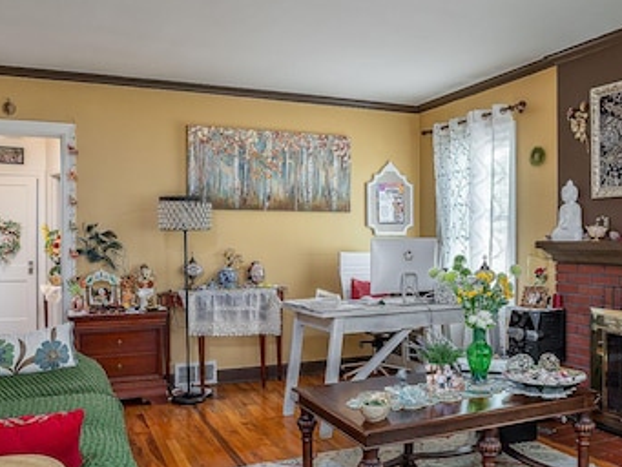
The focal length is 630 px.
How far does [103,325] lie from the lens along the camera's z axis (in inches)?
186

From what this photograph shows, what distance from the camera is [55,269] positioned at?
668 centimetres

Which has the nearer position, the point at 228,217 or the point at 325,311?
the point at 325,311

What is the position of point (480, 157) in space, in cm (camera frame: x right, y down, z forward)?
(141, -62, 520)

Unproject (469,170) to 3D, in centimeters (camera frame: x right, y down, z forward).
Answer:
(134, -53, 527)

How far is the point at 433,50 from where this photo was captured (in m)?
4.38

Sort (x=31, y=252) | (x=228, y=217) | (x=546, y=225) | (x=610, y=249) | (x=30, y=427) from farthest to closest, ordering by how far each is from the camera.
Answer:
(x=31, y=252), (x=228, y=217), (x=546, y=225), (x=610, y=249), (x=30, y=427)

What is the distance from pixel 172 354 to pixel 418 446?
2507 millimetres

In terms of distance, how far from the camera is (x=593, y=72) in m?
4.17

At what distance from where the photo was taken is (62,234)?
499 cm

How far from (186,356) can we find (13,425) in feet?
11.5

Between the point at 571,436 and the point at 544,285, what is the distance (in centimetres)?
116

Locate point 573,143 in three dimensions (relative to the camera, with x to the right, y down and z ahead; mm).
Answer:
(1826, -626, 4334)

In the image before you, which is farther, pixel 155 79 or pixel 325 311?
pixel 155 79

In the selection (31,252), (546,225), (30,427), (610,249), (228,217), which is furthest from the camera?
(31,252)

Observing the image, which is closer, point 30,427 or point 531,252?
point 30,427

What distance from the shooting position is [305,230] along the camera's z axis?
19.1 feet

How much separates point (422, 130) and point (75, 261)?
3.40m

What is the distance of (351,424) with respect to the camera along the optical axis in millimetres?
2526

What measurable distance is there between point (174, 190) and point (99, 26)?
1.70 metres

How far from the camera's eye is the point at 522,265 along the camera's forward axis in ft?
15.8

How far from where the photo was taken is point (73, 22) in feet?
12.8

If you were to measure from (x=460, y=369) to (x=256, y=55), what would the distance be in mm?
2623
